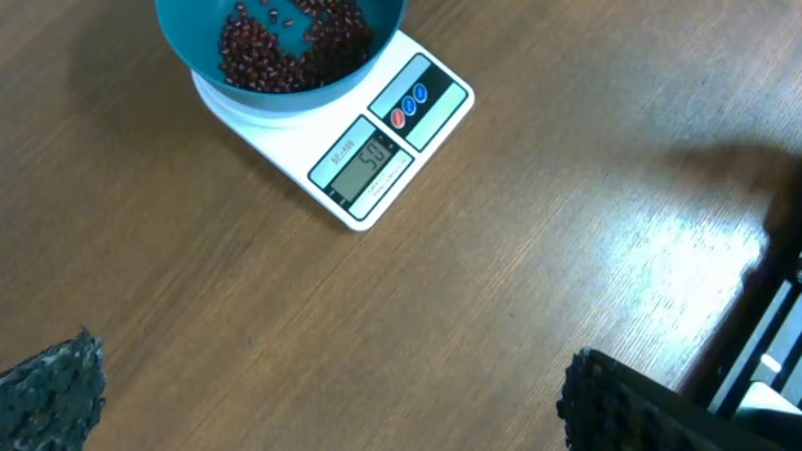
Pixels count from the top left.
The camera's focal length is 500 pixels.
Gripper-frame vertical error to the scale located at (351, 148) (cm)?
down: 6.6 cm
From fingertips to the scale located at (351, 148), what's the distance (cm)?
approximately 30.4 cm
